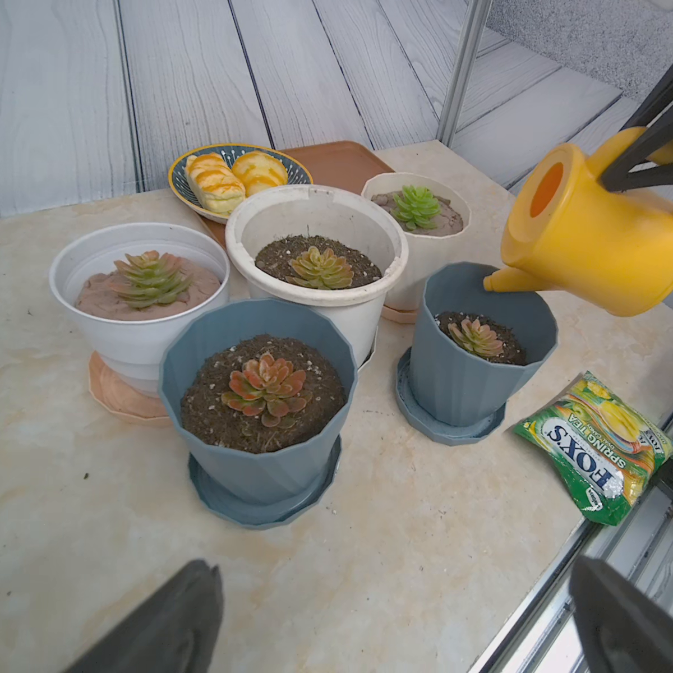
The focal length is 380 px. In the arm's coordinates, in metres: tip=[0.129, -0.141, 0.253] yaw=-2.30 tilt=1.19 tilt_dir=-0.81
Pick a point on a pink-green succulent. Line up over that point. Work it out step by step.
Pink-green succulent: pixel (475, 336)
Going straight down, the gripper lands at: (317, 657)
Gap right in the picture ≈ 0.125 m
Gap up in the picture ≈ 0.238 m
Picture right, in the arm's axes = (cos(yaw), sin(yaw)) = (cos(-2.30), sin(-2.30)) = (-0.666, -0.746)
Picture up, in the arm's axes = (-sin(yaw), cos(yaw)) = (0.746, -0.666)
Move = gap right × picture right + gap up × picture up = 0.125 × (-0.666, -0.746) + 0.238 × (0.746, -0.666) = (0.094, -0.252) m
Target = tip + move = (0.129, -0.141) + (0.094, -0.252) = (0.223, -0.393) m
Distance to move = √(0.094² + (-0.252)²) = 0.269 m
Lined up already (within 0.02 m)? 0.269 ≥ 0.02, so no
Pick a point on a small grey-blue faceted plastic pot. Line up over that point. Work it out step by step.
Small grey-blue faceted plastic pot: pixel (473, 372)
Going straight down, the gripper lands at: (317, 657)
Gap right in the picture ≈ 0.106 m
Gap up in the picture ≈ 0.178 m
Picture right, in the arm's axes = (cos(yaw), sin(yaw)) = (cos(-2.30), sin(-2.30)) = (-0.666, -0.746)
Picture up, in the arm's axes = (-sin(yaw), cos(yaw)) = (0.746, -0.666)
Move = gap right × picture right + gap up × picture up = 0.106 × (-0.666, -0.746) + 0.178 × (0.746, -0.666) = (0.062, -0.198) m
Target = tip + move = (0.129, -0.141) + (0.062, -0.198) = (0.191, -0.339) m
Distance to move = √(0.062² + (-0.198)²) = 0.207 m
Lined up already (within 0.02 m)? 0.207 ≥ 0.02, so no
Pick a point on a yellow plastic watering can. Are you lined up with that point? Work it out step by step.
Yellow plastic watering can: pixel (596, 234)
Going straight down, the gripper lands at: (317, 657)
Gap right in the picture ≈ 0.162 m
Gap up in the picture ≈ 0.219 m
Picture right, in the arm's axes = (cos(yaw), sin(yaw)) = (cos(-2.30), sin(-2.30)) = (-0.666, -0.746)
Picture up, in the arm's axes = (-sin(yaw), cos(yaw)) = (0.746, -0.666)
Move = gap right × picture right + gap up × picture up = 0.162 × (-0.666, -0.746) + 0.219 × (0.746, -0.666) = (0.055, -0.267) m
Target = tip + move = (0.129, -0.141) + (0.055, -0.267) = (0.184, -0.408) m
Distance to move = √(0.055² + (-0.267)²) = 0.273 m
Lined up (within 0.02 m)? 0.273 ≥ 0.02, so no
